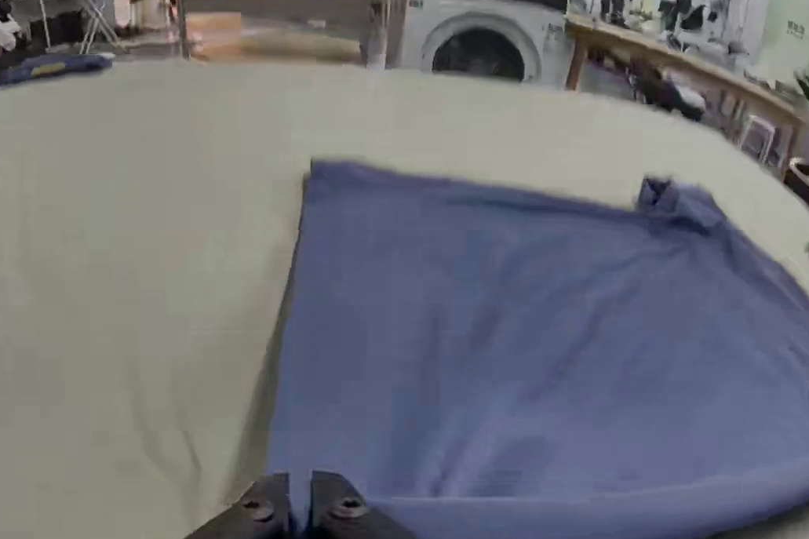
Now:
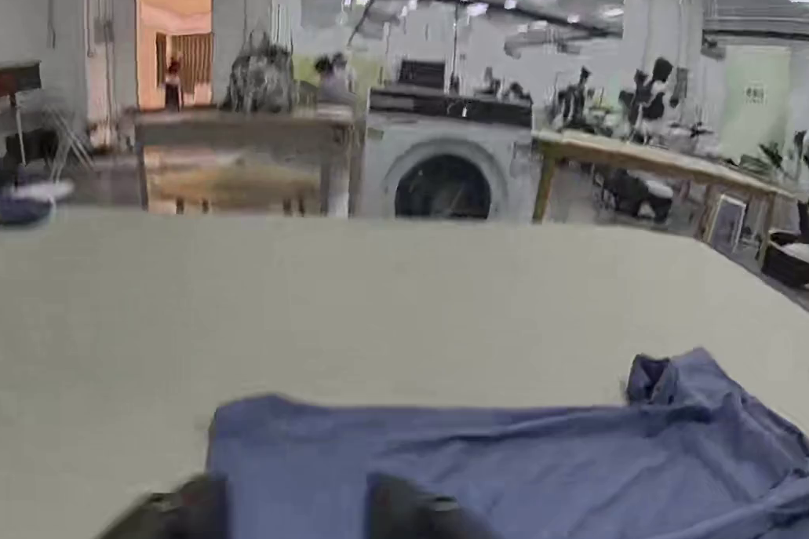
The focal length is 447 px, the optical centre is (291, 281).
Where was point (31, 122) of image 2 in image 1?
[56, 6]
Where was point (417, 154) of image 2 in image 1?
[455, 25]
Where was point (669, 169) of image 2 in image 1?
[701, 75]
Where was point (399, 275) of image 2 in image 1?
[441, 108]
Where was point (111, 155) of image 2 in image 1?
[137, 35]
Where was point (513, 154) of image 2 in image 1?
[547, 34]
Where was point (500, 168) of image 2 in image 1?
[534, 46]
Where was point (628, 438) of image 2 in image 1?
[635, 229]
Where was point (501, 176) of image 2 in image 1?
[535, 54]
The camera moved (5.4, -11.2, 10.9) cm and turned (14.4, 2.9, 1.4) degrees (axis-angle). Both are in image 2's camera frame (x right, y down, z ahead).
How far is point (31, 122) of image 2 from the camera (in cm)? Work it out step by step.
In image 1: (56, 6)
Lens distortion: too large to triangulate
Depth by eye ≈ 460.4 cm
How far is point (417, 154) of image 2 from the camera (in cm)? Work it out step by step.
In image 1: (455, 25)
Lens distortion: too large to triangulate
Depth by eye ≈ 141.0 cm
